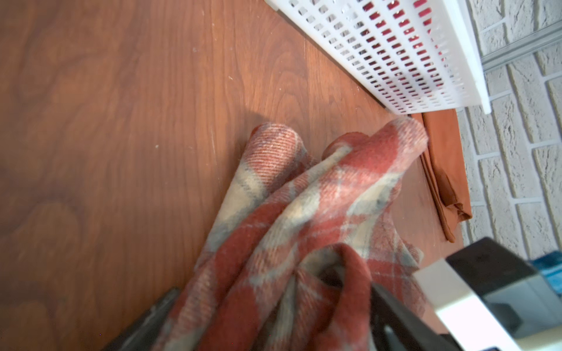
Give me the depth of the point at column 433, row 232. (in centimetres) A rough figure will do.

36

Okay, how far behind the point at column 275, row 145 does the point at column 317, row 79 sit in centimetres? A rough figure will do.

8

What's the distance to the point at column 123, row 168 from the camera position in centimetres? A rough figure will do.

9

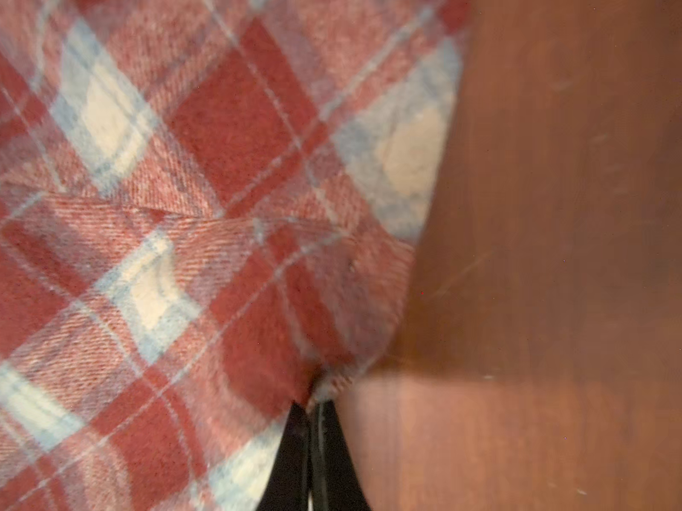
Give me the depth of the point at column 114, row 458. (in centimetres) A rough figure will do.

13

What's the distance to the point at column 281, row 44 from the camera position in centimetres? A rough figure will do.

9

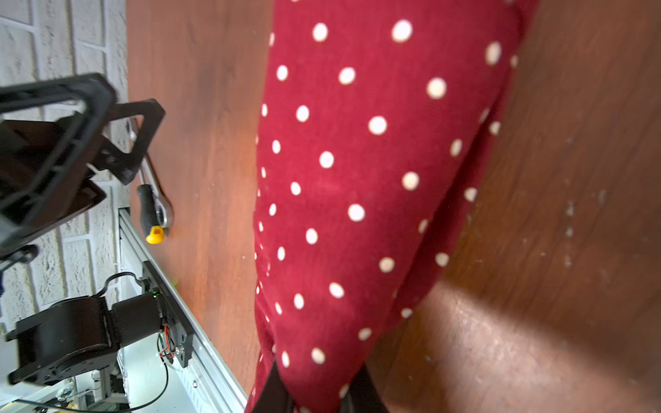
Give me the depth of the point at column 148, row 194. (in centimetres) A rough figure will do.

36

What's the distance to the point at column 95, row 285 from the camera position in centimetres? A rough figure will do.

59

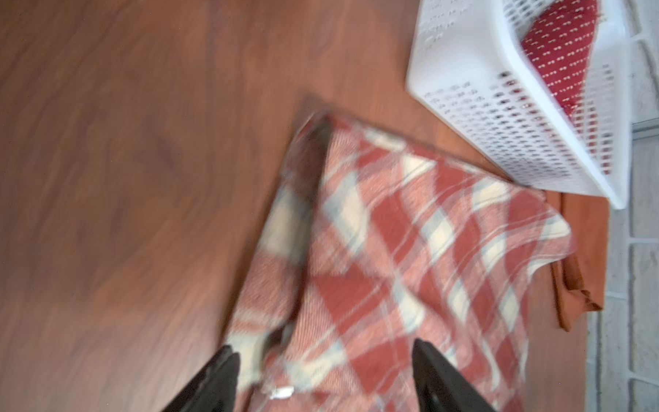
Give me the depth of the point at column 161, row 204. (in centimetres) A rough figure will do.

14

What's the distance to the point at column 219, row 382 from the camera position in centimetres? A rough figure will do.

8

